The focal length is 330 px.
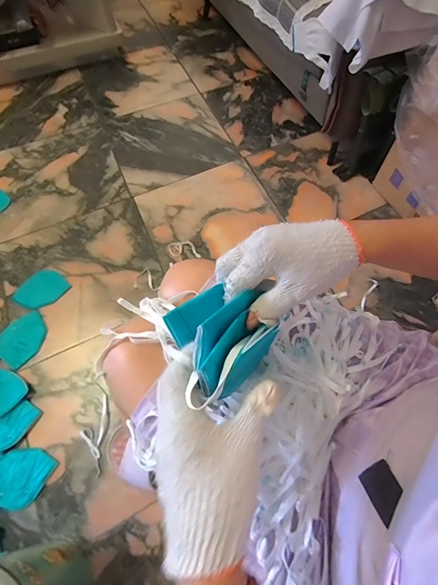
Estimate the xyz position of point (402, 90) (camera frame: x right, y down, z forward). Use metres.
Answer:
(0.439, -0.483, 0.659)

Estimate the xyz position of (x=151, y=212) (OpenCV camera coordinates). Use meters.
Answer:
(-0.203, -0.265, 1.057)

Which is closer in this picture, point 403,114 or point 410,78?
point 410,78

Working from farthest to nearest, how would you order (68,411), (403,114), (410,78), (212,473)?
(68,411) > (403,114) > (410,78) > (212,473)

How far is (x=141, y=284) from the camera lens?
38.21 inches

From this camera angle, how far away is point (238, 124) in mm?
1167

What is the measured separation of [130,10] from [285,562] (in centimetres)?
204.8

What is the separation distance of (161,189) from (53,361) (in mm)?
570

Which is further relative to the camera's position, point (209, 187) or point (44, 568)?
point (209, 187)

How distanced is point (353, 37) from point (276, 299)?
659mm

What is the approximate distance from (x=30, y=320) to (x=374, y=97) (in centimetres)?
107.4

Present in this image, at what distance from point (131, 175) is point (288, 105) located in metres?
0.660

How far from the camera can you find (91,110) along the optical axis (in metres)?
1.262

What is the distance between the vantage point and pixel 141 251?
100.7cm

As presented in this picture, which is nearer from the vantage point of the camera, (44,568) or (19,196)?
(44,568)

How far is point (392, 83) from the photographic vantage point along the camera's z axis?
687 millimetres

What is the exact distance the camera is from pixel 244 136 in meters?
1.143

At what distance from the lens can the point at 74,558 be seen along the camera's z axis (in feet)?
2.502

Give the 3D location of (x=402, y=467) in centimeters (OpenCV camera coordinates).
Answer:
(18.4, 16.9, 32.5)

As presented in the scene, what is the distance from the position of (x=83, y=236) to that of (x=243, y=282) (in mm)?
873

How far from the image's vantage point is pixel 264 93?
1223 millimetres

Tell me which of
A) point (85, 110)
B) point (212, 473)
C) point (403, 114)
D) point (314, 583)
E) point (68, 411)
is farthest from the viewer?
point (85, 110)

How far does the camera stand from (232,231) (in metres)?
1.011
